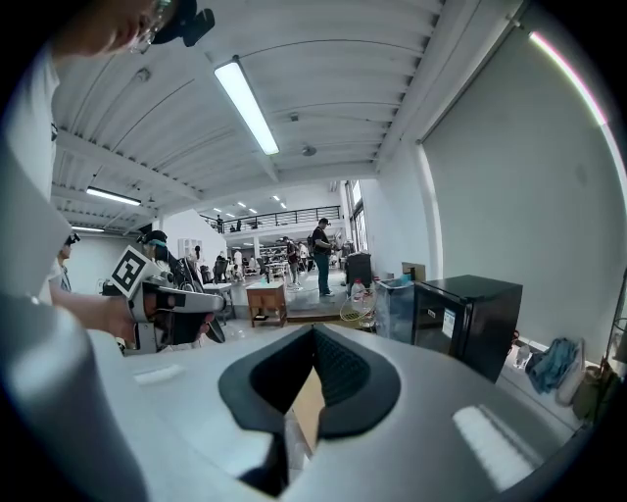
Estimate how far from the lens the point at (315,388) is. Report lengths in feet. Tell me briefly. About 2.3 ft from the camera.
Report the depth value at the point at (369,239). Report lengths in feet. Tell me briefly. Looks like 12.1 ft.
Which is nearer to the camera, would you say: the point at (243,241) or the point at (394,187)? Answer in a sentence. The point at (394,187) is closer.
